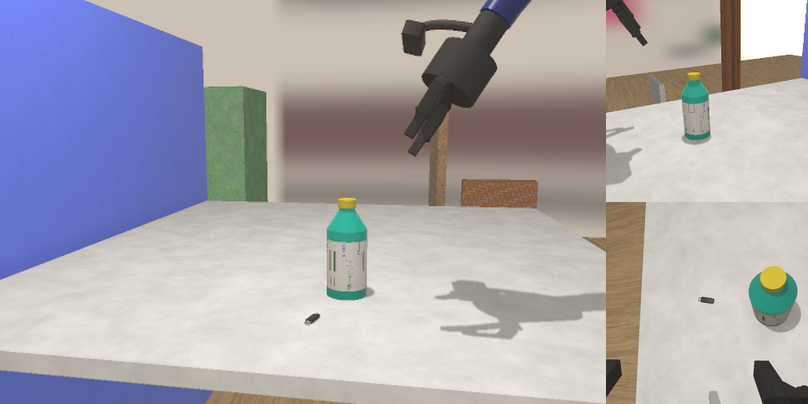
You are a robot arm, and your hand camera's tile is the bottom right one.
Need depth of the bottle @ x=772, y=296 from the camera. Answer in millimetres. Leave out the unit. 254
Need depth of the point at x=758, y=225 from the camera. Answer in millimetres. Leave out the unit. 442
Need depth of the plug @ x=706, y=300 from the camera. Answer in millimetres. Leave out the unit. 423
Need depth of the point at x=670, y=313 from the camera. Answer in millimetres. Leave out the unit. 446
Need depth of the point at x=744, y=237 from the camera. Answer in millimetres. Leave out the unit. 444
